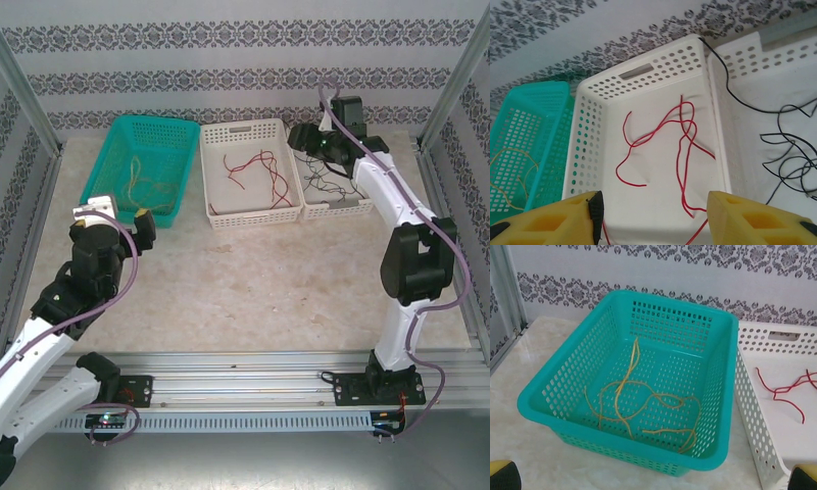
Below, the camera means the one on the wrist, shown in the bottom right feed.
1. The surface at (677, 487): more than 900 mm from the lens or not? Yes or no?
No
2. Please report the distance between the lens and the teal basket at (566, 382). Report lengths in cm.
Approximately 41.6 cm
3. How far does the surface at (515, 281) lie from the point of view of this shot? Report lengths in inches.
Approximately 23.7 in
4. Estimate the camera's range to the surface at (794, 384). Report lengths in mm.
Approximately 544 mm
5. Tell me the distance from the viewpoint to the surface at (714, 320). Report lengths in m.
Approximately 0.541 m
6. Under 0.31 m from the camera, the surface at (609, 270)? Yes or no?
No
